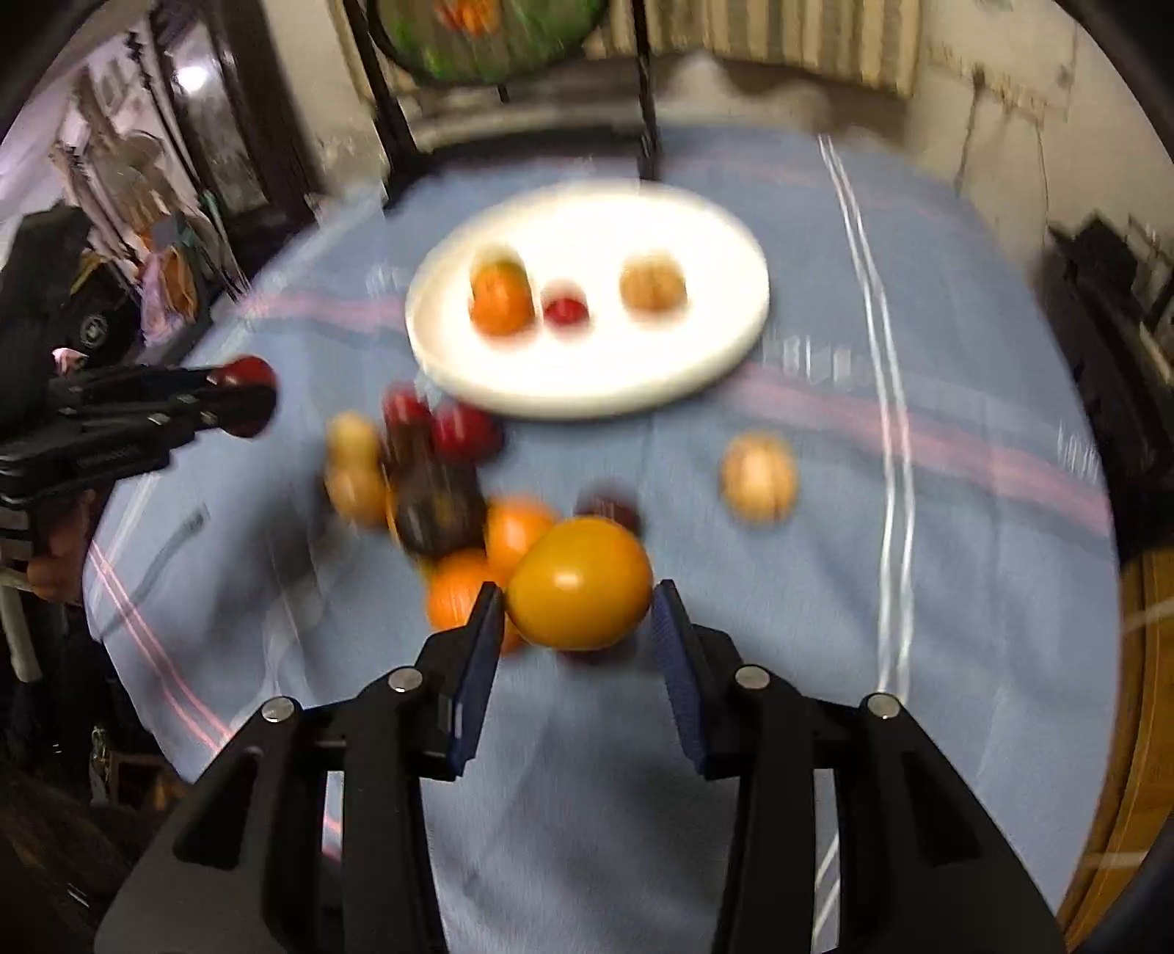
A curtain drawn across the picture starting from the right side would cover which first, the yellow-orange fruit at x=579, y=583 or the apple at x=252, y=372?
The yellow-orange fruit.
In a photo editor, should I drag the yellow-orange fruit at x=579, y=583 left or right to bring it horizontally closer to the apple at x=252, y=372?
Left.
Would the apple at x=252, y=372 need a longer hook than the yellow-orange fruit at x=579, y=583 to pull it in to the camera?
Yes.
